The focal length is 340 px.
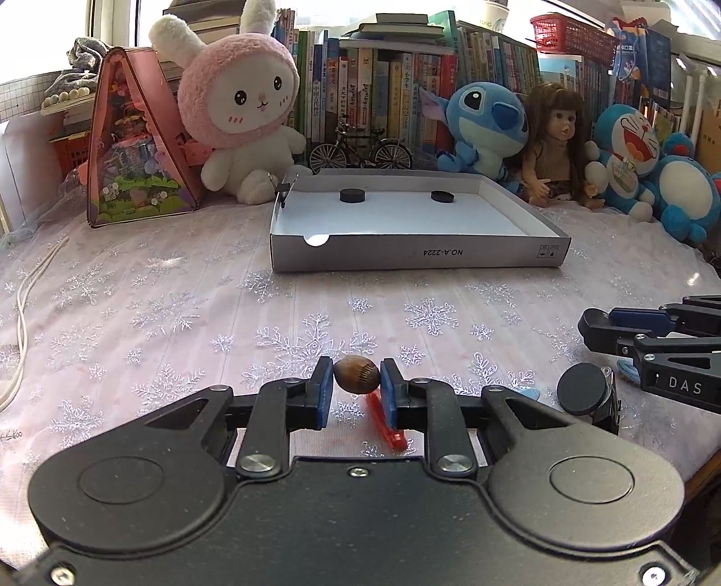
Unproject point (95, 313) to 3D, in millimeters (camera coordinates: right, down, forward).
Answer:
(-224, 24, 222)

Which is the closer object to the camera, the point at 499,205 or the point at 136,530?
the point at 136,530

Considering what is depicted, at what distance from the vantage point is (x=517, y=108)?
433 millimetres

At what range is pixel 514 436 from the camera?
0.066 meters

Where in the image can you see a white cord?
(21, 325)

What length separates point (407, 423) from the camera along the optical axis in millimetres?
99

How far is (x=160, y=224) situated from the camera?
14.24 inches

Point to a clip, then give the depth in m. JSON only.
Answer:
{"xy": [581, 390], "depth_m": 0.168}

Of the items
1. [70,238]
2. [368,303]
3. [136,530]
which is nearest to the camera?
[136,530]

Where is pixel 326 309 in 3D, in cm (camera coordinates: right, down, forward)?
(-2.4, 1.9, 24.9)

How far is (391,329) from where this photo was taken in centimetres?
23.4

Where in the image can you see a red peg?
[388, 424]

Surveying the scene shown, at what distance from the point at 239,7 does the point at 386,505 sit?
0.640m

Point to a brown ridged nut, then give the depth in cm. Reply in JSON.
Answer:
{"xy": [356, 380], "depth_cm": 13.5}

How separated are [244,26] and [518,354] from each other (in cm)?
48.5

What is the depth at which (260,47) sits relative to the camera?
1.028ft

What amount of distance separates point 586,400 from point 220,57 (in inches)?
18.19

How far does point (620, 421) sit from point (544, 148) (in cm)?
49.0

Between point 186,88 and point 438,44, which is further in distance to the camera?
point 438,44

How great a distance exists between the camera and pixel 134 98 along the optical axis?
0.297 m

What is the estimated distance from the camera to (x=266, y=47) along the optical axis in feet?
1.049
